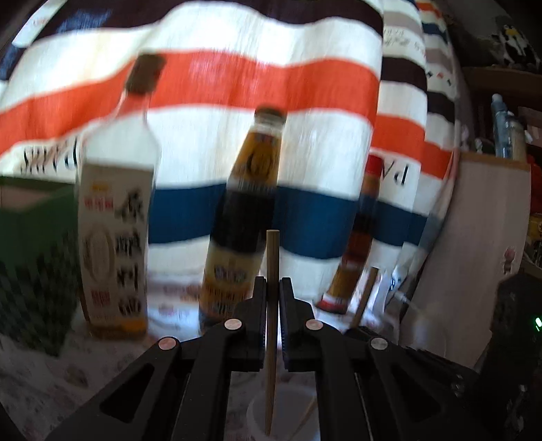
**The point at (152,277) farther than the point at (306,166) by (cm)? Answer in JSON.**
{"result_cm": 4.7}

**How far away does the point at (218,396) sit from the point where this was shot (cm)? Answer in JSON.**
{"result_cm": 4.4}

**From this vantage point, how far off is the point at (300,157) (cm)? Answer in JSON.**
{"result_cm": 19.5}

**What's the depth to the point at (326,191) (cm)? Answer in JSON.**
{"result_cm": 18.2}

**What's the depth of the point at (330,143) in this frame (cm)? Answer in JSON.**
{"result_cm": 17.6}

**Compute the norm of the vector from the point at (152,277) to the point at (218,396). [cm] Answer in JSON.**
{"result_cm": 23.9}

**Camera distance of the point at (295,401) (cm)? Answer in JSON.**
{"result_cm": 18.2}

